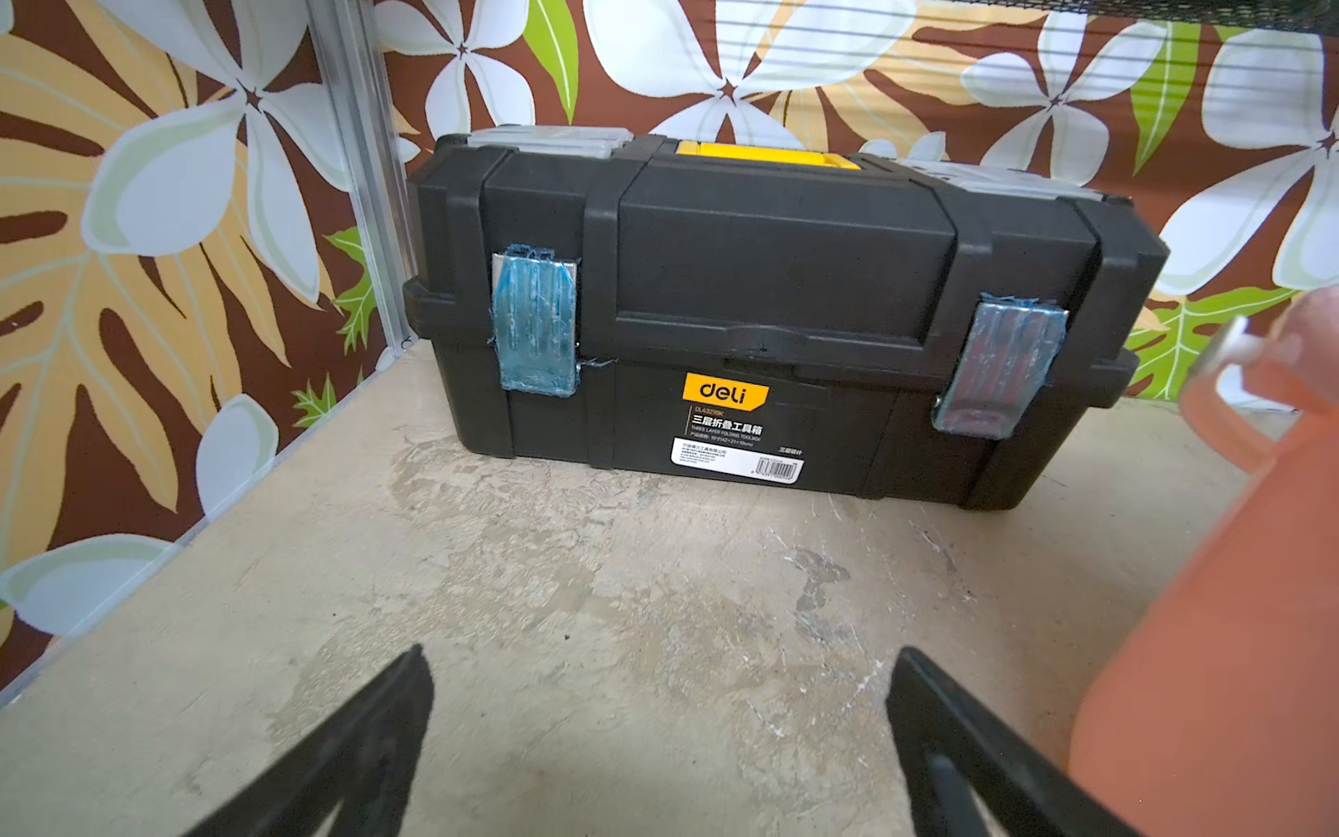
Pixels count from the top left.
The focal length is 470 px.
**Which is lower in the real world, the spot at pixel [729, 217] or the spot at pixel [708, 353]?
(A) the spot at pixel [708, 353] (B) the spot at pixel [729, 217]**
A

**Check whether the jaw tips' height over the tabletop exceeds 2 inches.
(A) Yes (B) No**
A

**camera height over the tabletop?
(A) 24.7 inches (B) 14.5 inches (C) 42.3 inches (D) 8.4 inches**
D

